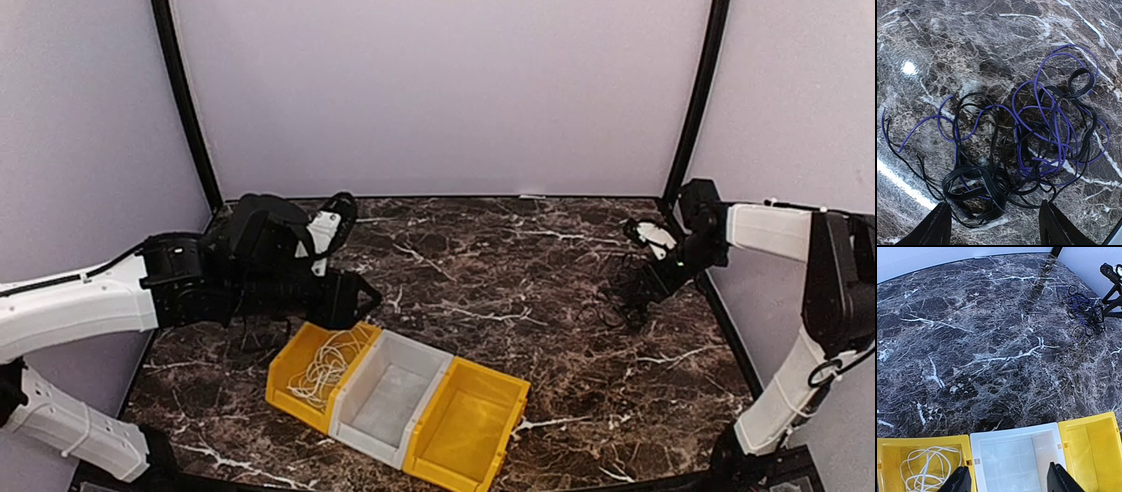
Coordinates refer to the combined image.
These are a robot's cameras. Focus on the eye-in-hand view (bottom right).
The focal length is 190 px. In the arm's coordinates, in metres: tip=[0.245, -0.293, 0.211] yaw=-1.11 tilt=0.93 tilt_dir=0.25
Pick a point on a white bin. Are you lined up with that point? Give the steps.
White bin: at (1015, 435)
Going straight down, the gripper lands at: (982, 469)
Gap right in the picture ≈ 0.041 m
Gap up in the picture ≈ 0.043 m
Picture right, in the arm's axes = (cos(yaw), sin(yaw)) = (cos(-1.11), sin(-1.11)) = (0.445, -0.896)
Picture up, in the arm's axes = (-sin(yaw), cos(yaw)) = (0.896, 0.445)
Move = gap right * picture right + gap up * picture up = 0.041 * (0.445, -0.896) + 0.043 * (0.896, 0.445) = (0.057, -0.018) m
New position = tip + move = (0.245, -0.293) + (0.057, -0.018) = (0.302, -0.311) m
Length of the move = sqrt(0.057^2 + (-0.018)^2) = 0.060 m
Lined up (within 0.02 m)? 0.060 >= 0.02, so no
